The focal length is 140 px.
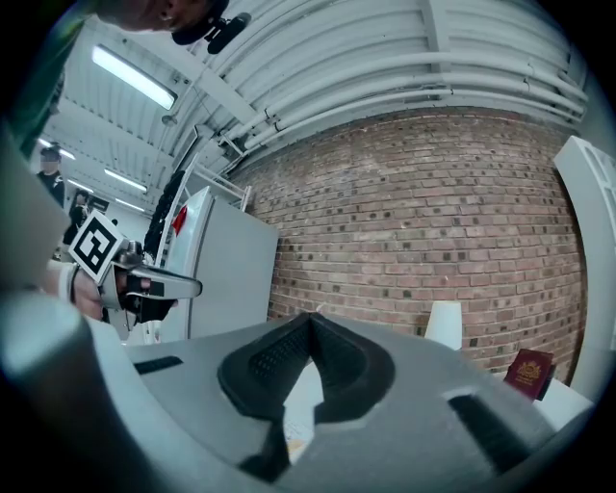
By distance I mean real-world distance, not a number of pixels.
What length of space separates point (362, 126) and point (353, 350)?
145.1 centimetres

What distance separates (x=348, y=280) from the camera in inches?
29.80

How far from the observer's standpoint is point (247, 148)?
1.433 meters

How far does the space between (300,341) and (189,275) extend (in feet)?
2.086

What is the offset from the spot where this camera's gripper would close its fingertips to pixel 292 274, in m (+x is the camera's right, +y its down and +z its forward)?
(-0.109, 0.162, 0.843)

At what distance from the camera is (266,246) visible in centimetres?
90.1

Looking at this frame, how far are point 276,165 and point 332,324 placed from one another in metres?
1.632

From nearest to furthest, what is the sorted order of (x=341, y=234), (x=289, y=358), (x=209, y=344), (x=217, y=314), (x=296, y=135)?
(x=209, y=344), (x=289, y=358), (x=217, y=314), (x=341, y=234), (x=296, y=135)

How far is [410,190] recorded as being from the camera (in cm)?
70.0

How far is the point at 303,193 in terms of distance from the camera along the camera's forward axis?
1096 mm

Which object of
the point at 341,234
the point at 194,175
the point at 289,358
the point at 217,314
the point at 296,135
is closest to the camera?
the point at 289,358

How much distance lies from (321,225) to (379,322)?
64.7 centimetres

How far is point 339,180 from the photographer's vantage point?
96.2 cm

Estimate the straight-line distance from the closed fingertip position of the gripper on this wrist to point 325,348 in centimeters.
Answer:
3.4

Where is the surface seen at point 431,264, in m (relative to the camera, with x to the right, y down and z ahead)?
(0.582, 0.103, 0.569)

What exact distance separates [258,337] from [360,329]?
60mm

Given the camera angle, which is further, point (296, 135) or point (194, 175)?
point (296, 135)

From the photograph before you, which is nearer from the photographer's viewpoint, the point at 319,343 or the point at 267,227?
the point at 319,343

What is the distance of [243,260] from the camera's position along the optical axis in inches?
29.38

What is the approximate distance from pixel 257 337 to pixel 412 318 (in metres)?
0.763

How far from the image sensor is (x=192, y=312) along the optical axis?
1.583ft

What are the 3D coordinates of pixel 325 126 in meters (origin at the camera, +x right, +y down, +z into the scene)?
(0.159, -1.137, 1.196)

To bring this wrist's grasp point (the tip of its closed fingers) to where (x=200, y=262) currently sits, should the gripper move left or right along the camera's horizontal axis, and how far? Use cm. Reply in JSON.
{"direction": "left", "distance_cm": 46.7}

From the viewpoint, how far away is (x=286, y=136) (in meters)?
1.420

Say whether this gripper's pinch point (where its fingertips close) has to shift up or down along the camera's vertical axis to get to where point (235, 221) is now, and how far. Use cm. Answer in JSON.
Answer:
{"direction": "up", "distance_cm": 16.2}

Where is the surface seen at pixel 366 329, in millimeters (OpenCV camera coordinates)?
(35, 54, 78)

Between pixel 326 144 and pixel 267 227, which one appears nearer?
pixel 267 227
